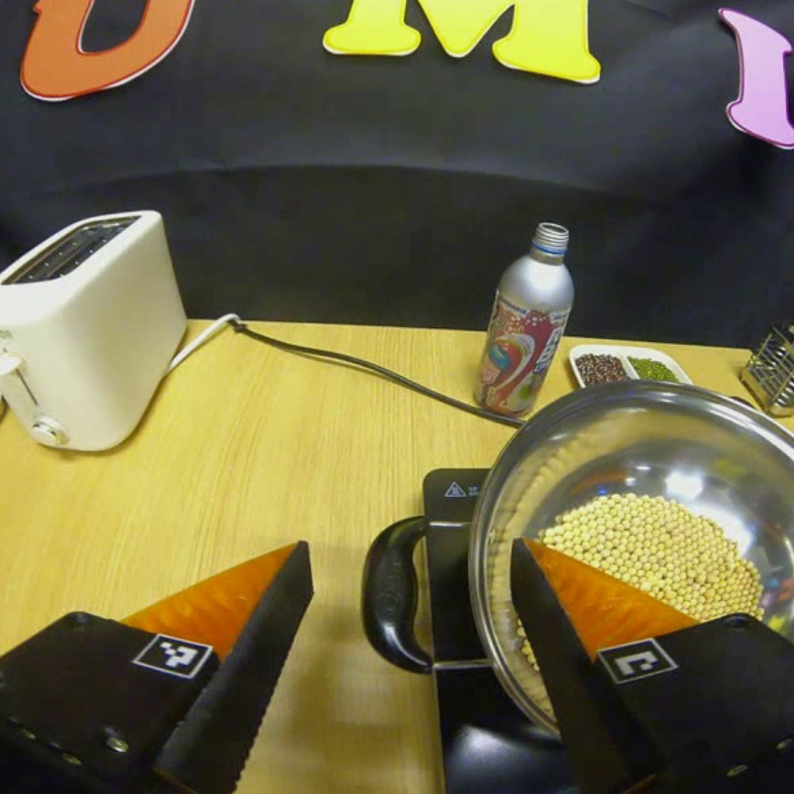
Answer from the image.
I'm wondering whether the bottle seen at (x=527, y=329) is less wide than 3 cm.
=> nope
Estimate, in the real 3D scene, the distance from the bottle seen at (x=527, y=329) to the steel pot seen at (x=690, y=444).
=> Around 15.8 cm, point to point.
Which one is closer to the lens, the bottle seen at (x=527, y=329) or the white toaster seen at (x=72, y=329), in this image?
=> The white toaster is nearer.
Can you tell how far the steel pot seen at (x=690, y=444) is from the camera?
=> Roughly 25.0 cm.
